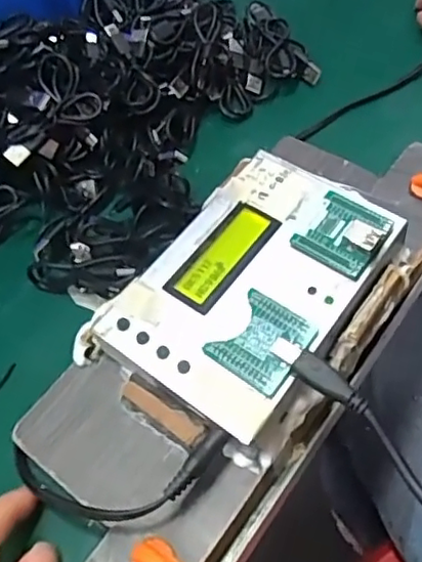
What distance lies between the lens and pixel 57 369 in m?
0.357

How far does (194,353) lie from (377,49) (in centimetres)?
29.7

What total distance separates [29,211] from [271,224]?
176mm

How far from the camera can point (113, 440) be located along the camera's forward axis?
31.8cm

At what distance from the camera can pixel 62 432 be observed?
0.324 metres

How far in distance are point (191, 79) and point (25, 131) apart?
118 millimetres

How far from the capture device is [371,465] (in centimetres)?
49.9

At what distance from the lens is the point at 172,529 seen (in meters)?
0.293

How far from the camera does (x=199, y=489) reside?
0.300 m

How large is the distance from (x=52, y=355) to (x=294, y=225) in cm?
15.1

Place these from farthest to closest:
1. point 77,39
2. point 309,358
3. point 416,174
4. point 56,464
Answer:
1. point 77,39
2. point 416,174
3. point 56,464
4. point 309,358

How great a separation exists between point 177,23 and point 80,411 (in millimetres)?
285

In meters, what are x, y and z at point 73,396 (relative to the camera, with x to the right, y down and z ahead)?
(-0.068, 0.056, 0.333)

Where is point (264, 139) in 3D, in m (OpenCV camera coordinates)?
(0.037, -0.098, 0.425)

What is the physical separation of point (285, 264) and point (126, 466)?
0.122 meters

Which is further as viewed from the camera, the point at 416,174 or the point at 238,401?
the point at 416,174

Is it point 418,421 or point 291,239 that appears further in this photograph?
point 418,421

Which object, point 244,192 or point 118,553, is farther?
point 244,192

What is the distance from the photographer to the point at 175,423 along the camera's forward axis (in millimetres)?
311

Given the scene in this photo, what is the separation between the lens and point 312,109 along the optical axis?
0.439m

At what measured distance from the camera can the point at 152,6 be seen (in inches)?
18.45

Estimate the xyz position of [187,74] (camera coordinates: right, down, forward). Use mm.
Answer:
(-16, -149, 443)

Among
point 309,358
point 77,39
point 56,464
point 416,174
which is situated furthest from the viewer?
point 77,39
